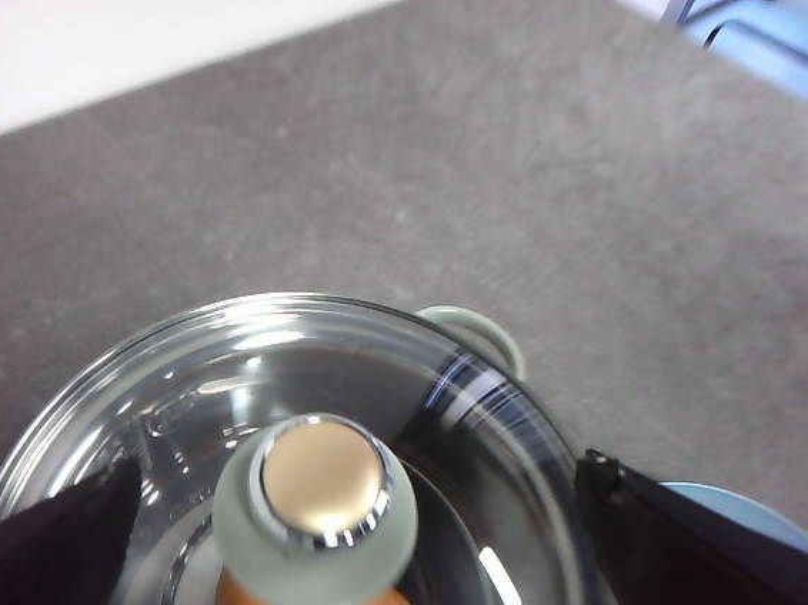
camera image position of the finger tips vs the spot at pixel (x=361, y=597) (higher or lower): higher
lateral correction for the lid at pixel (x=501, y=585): right
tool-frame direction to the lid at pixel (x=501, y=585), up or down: down
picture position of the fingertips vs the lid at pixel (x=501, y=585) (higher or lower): higher
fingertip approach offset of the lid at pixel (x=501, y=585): 13.9 centimeters
